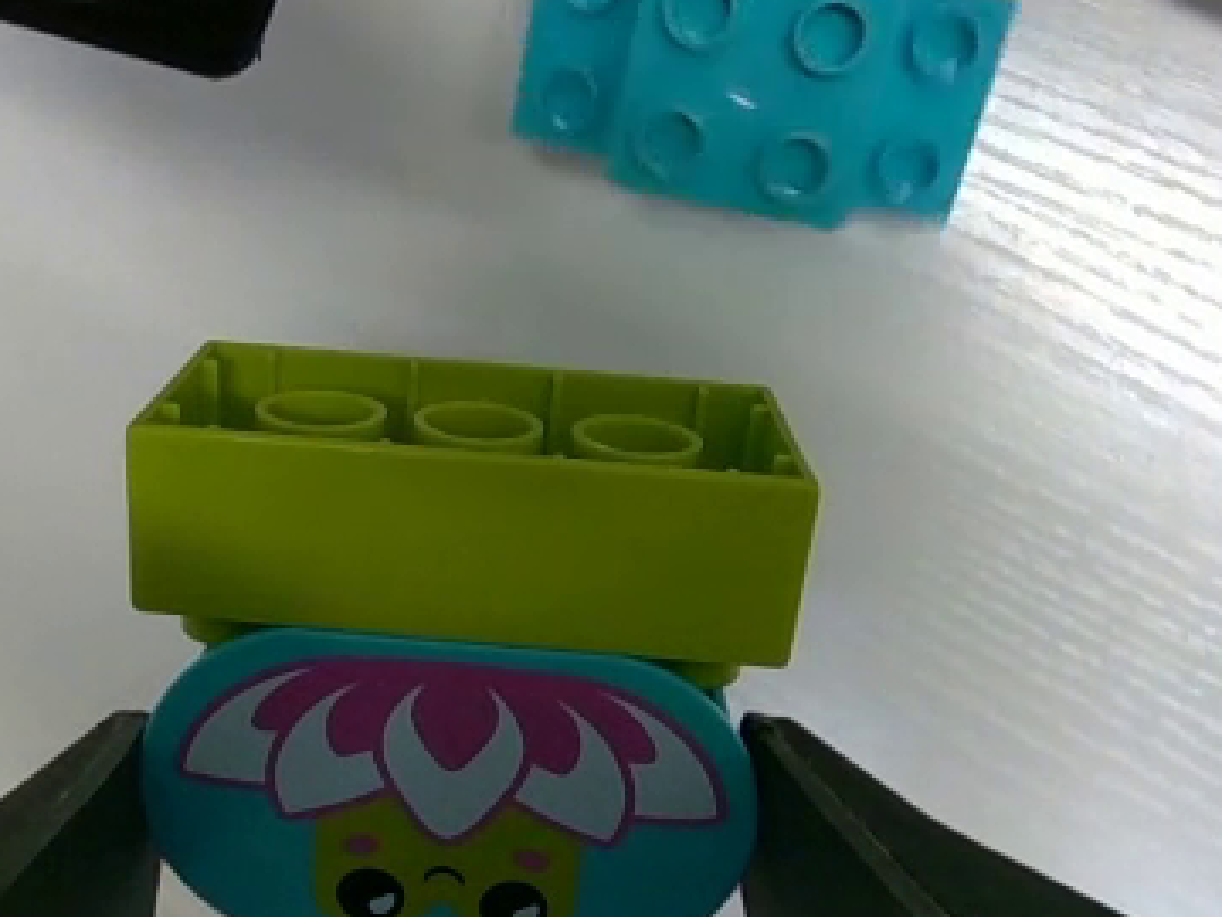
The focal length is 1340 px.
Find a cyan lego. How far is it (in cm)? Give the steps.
Position in the image: (741, 76)
Opposite edges: (529, 33), (976, 121)
Span in the image = √((976 - 529)² + (121 - 33)²) = 456 px
Actual span ≈ 6.4 cm
Depth = focal length × actual span / span in the image = 1340 × 6.4 / 456 = 18.8 cm
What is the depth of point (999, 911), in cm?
8.8
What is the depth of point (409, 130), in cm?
22.5
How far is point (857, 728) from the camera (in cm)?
22.3
